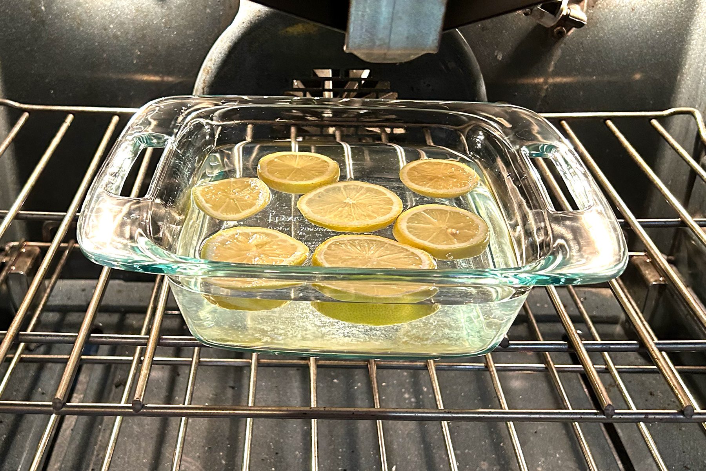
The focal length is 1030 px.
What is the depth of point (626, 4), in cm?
68.6
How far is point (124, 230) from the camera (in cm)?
50.3
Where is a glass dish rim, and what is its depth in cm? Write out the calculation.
Position in the image: (311, 272)
Edge pixels: (78, 234), (625, 260)
Size in the image = sqrt((625 - 78)**2 + (260 - 234)**2) = 548 px
Real size ~ 25.6 cm
Depth = focal length * real size / size in the image = 1030 * 25.6 / 548 = 48.1 cm
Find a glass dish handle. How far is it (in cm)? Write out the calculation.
Position in the image: (581, 225)
Edge pixels: (560, 145), (596, 282)
Size in the image = sqrt((596 - 560)**2 + (282 - 145)**2) = 142 px
Real size ~ 7.1 cm
Depth = focal length * real size / size in the image = 1030 * 7.1 / 142 = 51.5 cm
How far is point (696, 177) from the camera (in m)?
0.696
